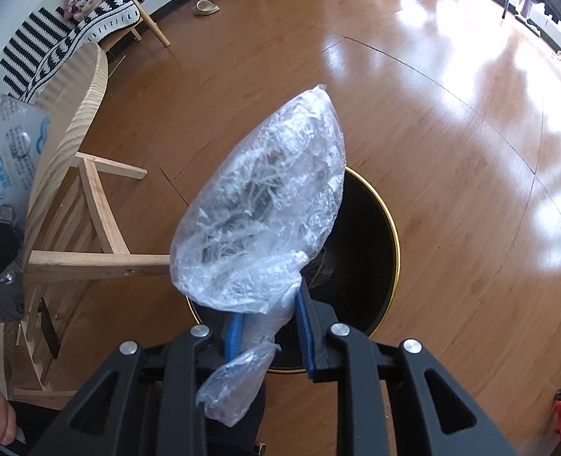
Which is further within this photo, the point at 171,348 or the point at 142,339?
the point at 142,339

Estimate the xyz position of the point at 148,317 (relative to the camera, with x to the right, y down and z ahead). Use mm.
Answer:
(-360, 245, 544)

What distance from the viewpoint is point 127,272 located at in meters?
0.348

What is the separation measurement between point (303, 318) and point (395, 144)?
56.2 centimetres

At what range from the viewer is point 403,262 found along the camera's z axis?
449mm

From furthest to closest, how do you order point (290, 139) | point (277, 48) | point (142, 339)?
point (277, 48), point (142, 339), point (290, 139)

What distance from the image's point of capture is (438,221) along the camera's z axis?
17.66 inches

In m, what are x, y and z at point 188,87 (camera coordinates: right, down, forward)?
(-0.340, -0.529, 0.729)

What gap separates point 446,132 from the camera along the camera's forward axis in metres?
0.487

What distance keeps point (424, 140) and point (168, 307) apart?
30.96 inches

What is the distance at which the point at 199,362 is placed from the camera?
6.3 cm

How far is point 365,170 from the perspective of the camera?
513 mm

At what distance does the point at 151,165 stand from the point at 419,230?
2.554 feet

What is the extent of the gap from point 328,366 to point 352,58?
0.838m

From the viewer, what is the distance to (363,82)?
0.573 meters

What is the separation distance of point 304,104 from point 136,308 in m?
0.687

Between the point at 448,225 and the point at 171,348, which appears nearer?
the point at 171,348

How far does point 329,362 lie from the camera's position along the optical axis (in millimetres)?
64

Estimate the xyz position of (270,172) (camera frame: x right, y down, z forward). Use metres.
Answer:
(-0.004, -0.022, 0.091)

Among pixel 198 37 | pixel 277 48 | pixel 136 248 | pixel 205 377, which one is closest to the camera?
pixel 205 377

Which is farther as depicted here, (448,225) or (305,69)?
(305,69)

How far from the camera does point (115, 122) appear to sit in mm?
807

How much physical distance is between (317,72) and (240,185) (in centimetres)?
71.6
